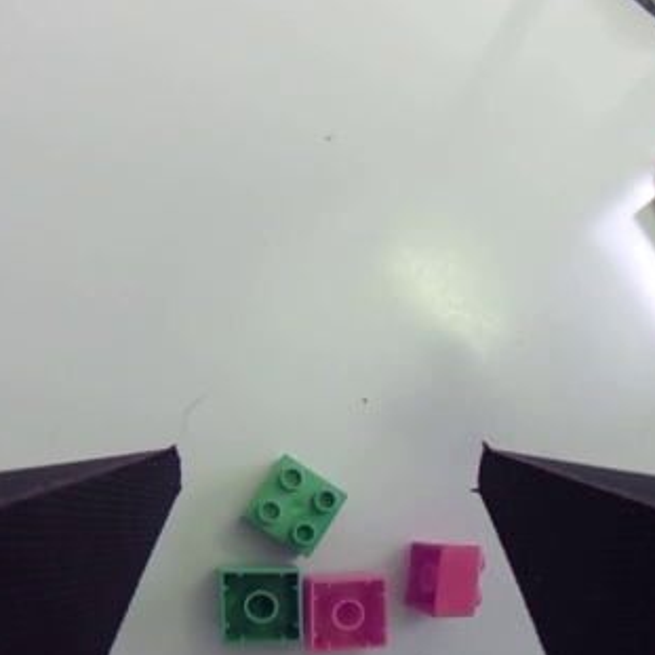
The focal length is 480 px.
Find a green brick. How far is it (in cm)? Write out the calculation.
Position in the image: (293, 508)
Edge pixels: (263, 485), (327, 527)
Apparent size = sqrt((327 - 263)**2 + (527 - 485)**2) = 77 px
Physical size ~ 3.0 cm
Distance from the camera = focal length * physical size / apparent size = 480 * 3.0 / 77 = 18.7 cm
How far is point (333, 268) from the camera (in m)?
0.243
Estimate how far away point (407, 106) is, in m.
0.302
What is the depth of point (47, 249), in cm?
21.3
